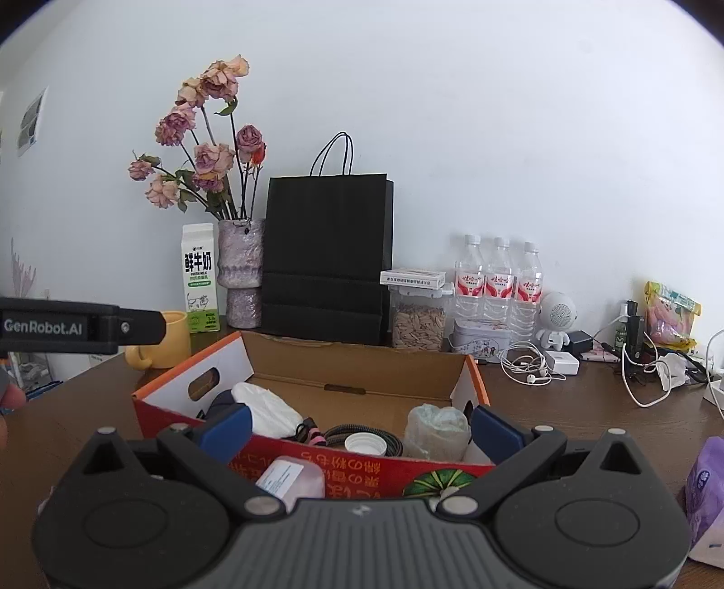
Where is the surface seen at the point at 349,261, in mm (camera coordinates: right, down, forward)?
(-25, -123, 624)

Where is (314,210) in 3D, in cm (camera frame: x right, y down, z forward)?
(-9.3, -22.5, 62.2)

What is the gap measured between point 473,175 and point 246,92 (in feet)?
1.990

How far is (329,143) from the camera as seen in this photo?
0.628 meters

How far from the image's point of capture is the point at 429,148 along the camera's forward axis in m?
0.635

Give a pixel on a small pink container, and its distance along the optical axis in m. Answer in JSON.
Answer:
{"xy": [292, 481], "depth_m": 0.201}

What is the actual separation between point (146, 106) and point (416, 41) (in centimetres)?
84.0

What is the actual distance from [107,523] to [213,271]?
2.275 feet

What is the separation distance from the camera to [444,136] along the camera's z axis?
2.034 feet

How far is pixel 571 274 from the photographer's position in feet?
2.069

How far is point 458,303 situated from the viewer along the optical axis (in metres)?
0.647

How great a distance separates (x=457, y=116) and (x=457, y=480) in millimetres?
692

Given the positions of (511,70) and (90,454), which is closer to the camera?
(90,454)

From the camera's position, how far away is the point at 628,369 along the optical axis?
0.531 m

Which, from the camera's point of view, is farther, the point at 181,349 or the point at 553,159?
the point at 553,159

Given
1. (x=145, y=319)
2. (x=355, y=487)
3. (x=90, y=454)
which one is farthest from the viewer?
(x=355, y=487)

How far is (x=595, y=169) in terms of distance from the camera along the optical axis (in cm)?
55.4

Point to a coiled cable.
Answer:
[393,444]

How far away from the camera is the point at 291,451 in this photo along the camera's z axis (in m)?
0.233
